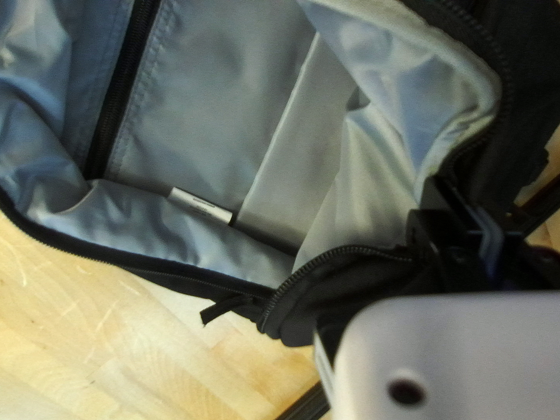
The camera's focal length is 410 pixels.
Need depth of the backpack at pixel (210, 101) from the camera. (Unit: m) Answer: That's 0.286 m.
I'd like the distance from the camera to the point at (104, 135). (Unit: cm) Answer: Looks like 27.0 cm.
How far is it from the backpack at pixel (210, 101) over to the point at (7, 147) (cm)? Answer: Approximately 12.5 cm.
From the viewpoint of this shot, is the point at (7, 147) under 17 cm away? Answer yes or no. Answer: No.
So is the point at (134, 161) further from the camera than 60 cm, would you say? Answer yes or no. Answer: No.
